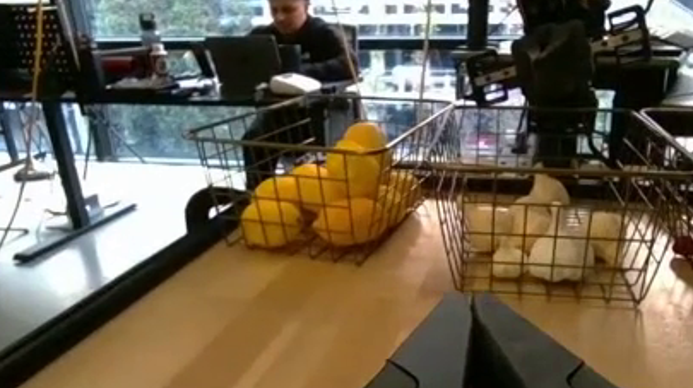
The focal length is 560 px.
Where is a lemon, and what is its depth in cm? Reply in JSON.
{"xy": [269, 217], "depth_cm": 57.8}
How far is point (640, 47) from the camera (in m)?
0.530
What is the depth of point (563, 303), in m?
0.475
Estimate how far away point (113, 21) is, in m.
3.628
